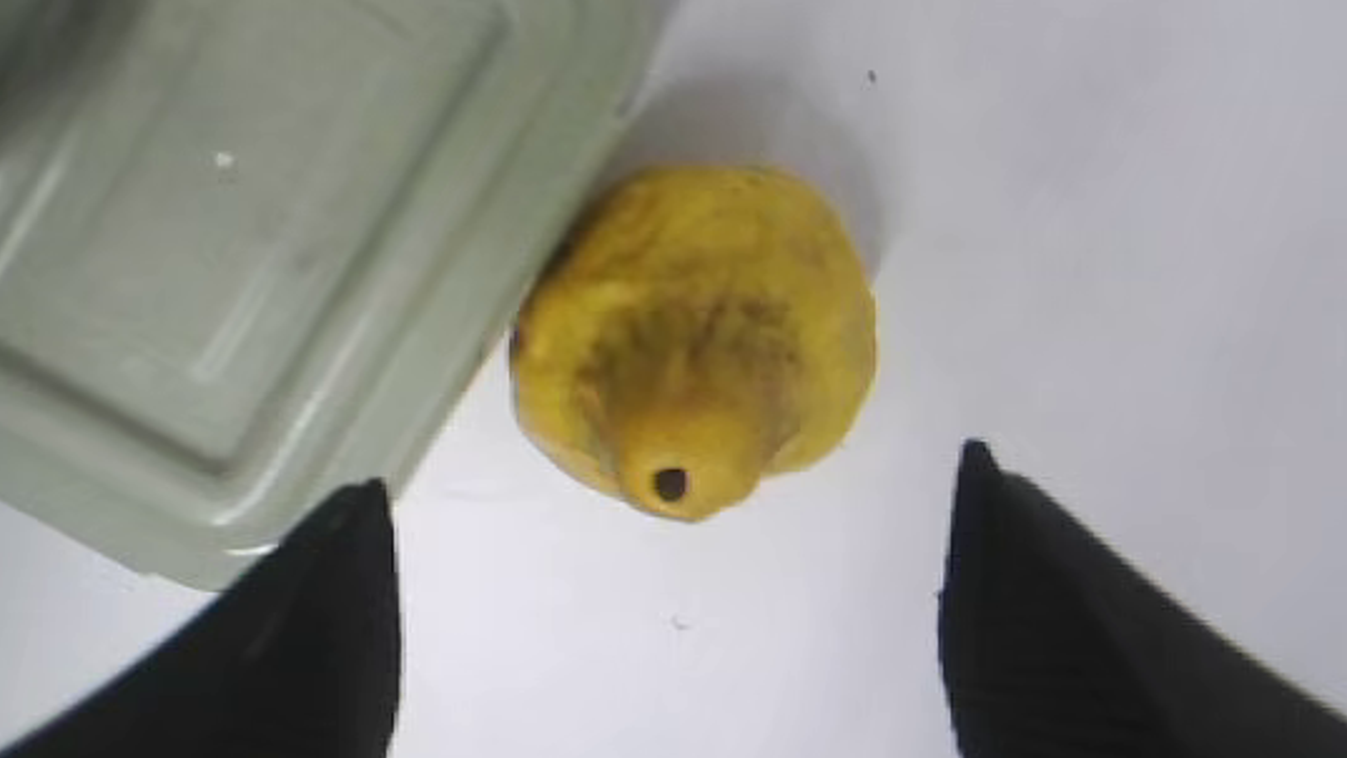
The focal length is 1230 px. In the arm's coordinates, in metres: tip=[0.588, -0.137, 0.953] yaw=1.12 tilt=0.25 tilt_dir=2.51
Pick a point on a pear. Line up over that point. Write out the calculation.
Pear: pixel (693, 337)
Going straight down, the gripper lands at: (641, 372)
Gap right in the picture ≈ 0.009 m
Gap up in the picture ≈ 0.004 m
Picture right, in the arm's axes = (cos(yaw), sin(yaw)) = (cos(1.12), sin(1.12)) = (0.436, 0.900)
Picture up, in the arm's axes = (-sin(yaw), cos(yaw)) = (-0.900, 0.436)
Move = gap right × picture right + gap up × picture up = 0.009 × (0.436, 0.900) + 0.004 × (-0.900, 0.436) = (0.000, 0.010) m
Goal = tip + move = (0.588, -0.137) + (0.000, 0.010) = (0.588, -0.127) m
Distance to move = √(0.000² + 0.010²) = 0.010 m
Already lined up (within 0.02 m)? 0.010 < 0.02, so yes
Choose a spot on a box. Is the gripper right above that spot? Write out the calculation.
Box: pixel (229, 174)
Going straight down, the gripper lands at: (641, 372)
Gap right in the picture ≈ -0.069 m
Gap up in the picture ≈ 0.031 m
Picture right, in the arm's axes = (cos(yaw), sin(yaw)) = (cos(1.12), sin(1.12)) = (0.436, 0.900)
Picture up, in the arm's axes = (-sin(yaw), cos(yaw)) = (-0.900, 0.436)
Move = gap right × picture right + gap up × picture up = -0.069 × (0.436, 0.900) + 0.031 × (-0.900, 0.436) = (-0.058, -0.049) m
Goal = tip + move = (0.588, -0.137) + (-0.058, -0.049) = (0.530, -0.186) m
Distance to move = √((-0.058)² + (-0.049)²) = 0.076 m
Lined up (within 0.02 m)? 0.076 ≥ 0.02, so no
